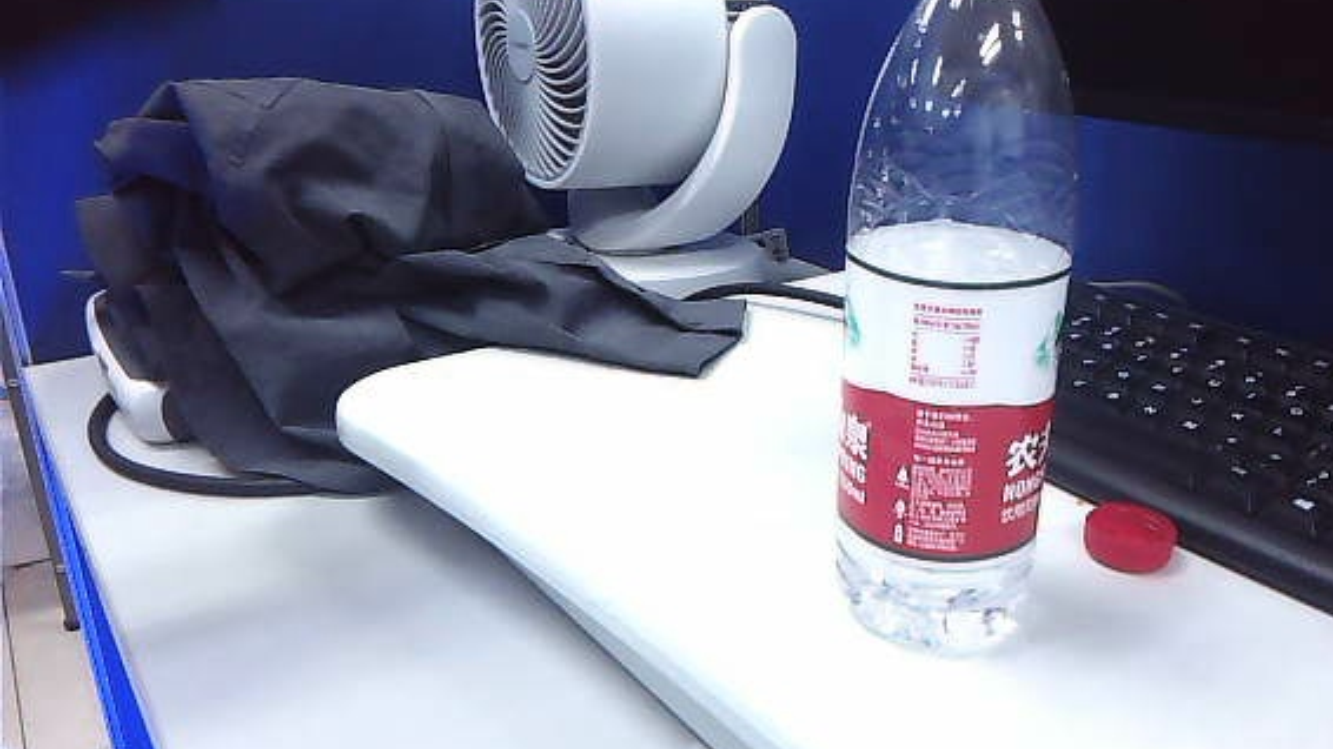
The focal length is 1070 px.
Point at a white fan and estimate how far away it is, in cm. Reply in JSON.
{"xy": [637, 50], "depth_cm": 67.3}
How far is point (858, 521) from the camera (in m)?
0.34
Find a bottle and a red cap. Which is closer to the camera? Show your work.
Bottle: pixel (966, 168), depth ≈ 28.6 cm
Red cap: pixel (1133, 538), depth ≈ 39.4 cm
Depths: 28.6 < 39.4
Closer: bottle
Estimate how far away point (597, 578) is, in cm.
38.9
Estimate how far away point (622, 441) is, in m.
0.49
